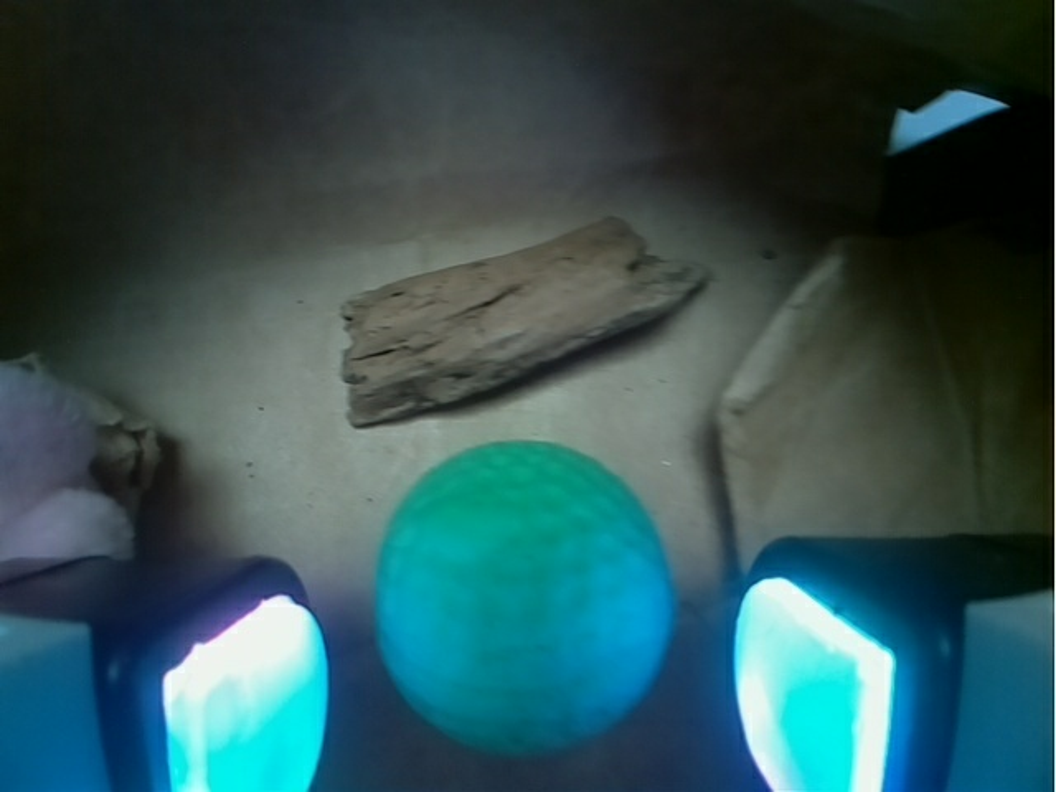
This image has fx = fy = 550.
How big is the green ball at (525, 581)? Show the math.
True size ~ 3.7 cm
Edge pixels: (525, 443), (525, 754)
Size in pixels = 754 - 443 = 311 px
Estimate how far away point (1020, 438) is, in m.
0.089
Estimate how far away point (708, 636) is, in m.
0.090
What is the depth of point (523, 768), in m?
0.085
